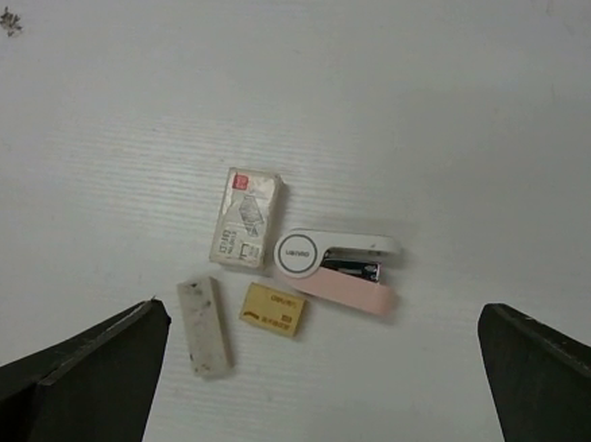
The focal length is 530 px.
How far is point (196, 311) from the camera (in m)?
0.296
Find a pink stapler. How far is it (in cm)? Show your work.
Position in the image: (331, 266)
Edges: (276, 264), (380, 275)
Size in the image = sqrt((380 - 276)**2 + (275 - 264)**2) = 105 px
Physical size ~ 5.4 cm
Depth = focal length * physical size / size in the image = 530 * 5.4 / 105 = 27.3 cm
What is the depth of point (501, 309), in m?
0.135
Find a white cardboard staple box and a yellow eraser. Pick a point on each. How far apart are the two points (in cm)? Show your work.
White cardboard staple box: pixel (240, 236), depth ~ 29.5 cm
Yellow eraser: pixel (274, 310), depth ~ 28.9 cm
Offset in the image plane ~ 4.5 cm
Depth offset = 29.5 - 28.9 = 0.6 cm
Straight-line distance = sqrt(offset in the image plane**2 + depth offset**2) = sqrt(4.5**2 + 0.6**2) = 4.5 cm
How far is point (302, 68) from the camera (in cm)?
32.2
